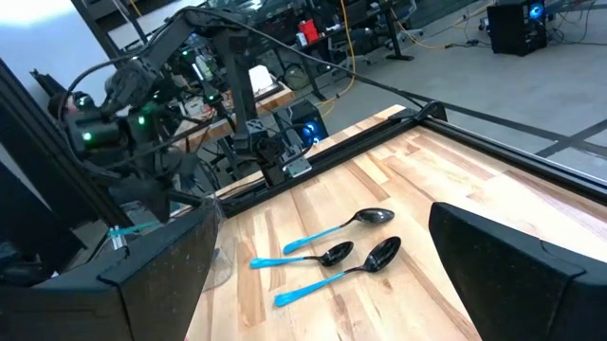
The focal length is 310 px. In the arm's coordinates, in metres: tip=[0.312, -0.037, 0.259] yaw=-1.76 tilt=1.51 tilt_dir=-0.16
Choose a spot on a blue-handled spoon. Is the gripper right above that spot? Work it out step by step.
Blue-handled spoon: pixel (382, 254)
Spot straight below the gripper: below the image
Gap right in the image: about 0.000 m
Gap up in the image: about 0.255 m
Image right, in the arm's axes = (cos(yaw), sin(yaw)) = (cos(-1.76), sin(-1.76)) = (-0.188, -0.982)
Image up, in the arm's axes = (-sin(yaw), cos(yaw)) = (0.982, -0.188)
Move = gap right * image right + gap up * image up = 0.000 * (-0.188, -0.982) + 0.255 * (0.982, -0.188) = (0.250, -0.048) m
Goal = tip + move = (0.312, -0.037) + (0.250, -0.048) = (0.562, -0.085) m
Length of the move = sqrt(0.250^2 + (-0.048)^2) = 0.255 m
Lined up (within 0.02 m)? 0.255 >= 0.02, so no
